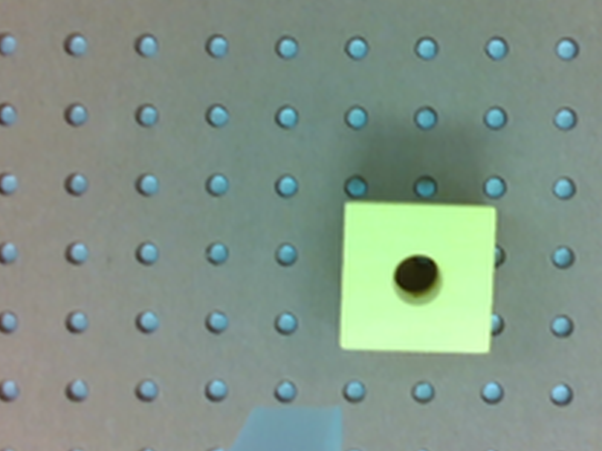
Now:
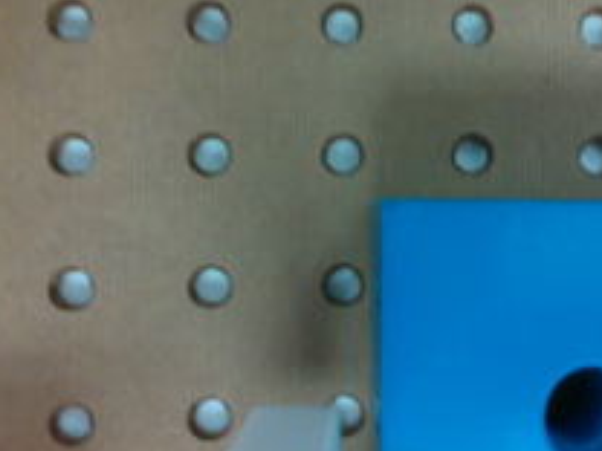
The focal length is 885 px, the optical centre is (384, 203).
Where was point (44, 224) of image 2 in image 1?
[548, 431]
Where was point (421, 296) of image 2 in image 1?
out of view
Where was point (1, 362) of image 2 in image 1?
out of view
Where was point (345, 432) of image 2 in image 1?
out of view
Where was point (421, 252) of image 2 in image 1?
out of view
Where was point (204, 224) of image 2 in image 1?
out of view
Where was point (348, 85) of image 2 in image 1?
out of view
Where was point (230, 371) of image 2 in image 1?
out of view
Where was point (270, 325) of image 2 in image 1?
out of view
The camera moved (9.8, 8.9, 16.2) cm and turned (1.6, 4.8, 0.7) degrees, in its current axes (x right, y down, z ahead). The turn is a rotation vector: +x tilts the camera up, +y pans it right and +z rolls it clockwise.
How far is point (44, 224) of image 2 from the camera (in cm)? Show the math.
In image 1: (548, 431)
Lens distortion: small
Corrected for the turn = (548, 431) rotated by (-1.6, -4.8, -0.7) degrees = (476, 453)
Shift in x = 476 − 44 = 432 px
Pixels from centre = 476 − 384 = 92 px
Depth = (focal length × move right − pixels from centre × move ahead) ÷ shift = (885 × 9.8 − 92 × 16.2) ÷ 432 = (8673 − 1490.4) ÷ 432 = 7182.6 ÷ 432 = 16.6 cm
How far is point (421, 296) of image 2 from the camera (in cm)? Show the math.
In image 1: out of view, so can't triangulate
Estimated depth ≈ 14.3 cm
